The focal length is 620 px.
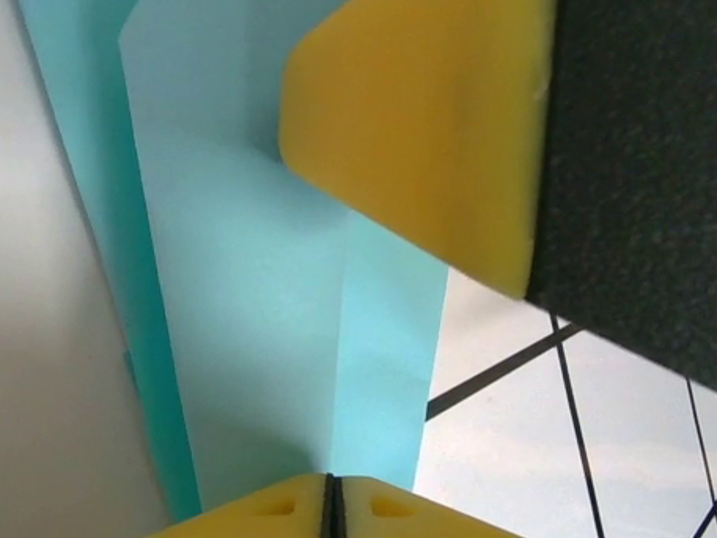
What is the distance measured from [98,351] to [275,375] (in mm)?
27

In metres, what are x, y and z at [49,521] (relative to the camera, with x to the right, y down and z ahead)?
(-0.043, 0.035, 0.083)

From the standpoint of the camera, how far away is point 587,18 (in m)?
0.05

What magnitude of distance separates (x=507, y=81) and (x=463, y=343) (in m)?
0.11

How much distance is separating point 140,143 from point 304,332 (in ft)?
0.12

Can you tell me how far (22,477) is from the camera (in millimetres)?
81

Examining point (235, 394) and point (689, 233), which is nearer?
point (689, 233)

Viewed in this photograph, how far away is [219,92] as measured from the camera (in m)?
0.09

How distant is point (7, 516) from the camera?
0.260 feet

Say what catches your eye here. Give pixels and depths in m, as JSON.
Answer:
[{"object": "table", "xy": [580, 526], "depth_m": 0.185}]

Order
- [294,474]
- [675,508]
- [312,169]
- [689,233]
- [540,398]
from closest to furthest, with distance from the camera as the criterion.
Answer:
[689,233] < [312,169] < [294,474] < [540,398] < [675,508]

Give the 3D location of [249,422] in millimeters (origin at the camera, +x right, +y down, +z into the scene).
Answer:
(-16, 23, 92)

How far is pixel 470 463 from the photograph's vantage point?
0.15 metres

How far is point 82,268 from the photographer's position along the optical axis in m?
0.09

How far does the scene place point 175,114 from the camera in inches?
3.32

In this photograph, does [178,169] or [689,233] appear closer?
[689,233]

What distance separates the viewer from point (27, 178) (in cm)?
8.7
